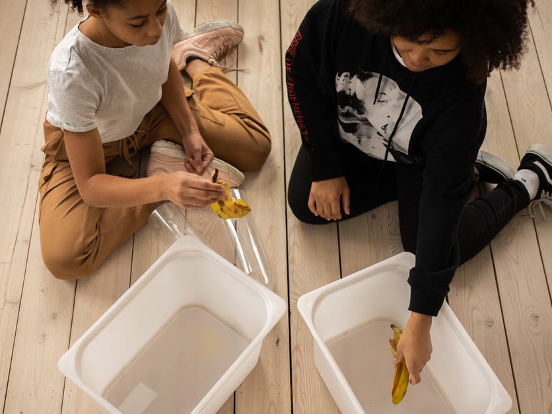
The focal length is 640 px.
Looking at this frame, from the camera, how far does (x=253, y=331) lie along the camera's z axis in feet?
4.36

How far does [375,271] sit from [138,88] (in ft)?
1.94

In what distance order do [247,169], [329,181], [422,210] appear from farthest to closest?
[247,169]
[329,181]
[422,210]

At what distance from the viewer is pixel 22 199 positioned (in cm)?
152

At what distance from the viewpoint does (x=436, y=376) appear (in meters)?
1.32

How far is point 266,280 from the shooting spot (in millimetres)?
1436

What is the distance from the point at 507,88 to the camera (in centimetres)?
172

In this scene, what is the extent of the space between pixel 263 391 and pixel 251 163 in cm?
54

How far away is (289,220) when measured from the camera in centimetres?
152

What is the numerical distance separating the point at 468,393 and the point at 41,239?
0.94 m

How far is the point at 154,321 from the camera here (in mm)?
1338

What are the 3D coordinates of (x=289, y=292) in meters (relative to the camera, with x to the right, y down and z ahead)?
(0.03, 0.19, 1.44)

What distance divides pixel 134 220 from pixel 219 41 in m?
0.57

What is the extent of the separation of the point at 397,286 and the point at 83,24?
781 mm

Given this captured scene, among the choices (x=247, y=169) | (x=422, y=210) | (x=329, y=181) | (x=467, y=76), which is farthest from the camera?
(x=247, y=169)

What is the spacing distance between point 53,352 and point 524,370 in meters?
0.99

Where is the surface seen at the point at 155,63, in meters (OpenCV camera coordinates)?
(-0.24, -0.28, 1.25)

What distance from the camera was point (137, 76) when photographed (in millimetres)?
1232

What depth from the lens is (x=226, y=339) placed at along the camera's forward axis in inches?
54.0

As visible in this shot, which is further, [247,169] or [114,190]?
[247,169]

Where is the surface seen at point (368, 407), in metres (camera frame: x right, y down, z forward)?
(0.19, 0.41, 1.30)

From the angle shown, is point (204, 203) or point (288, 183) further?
point (288, 183)

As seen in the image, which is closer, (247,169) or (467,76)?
(467,76)
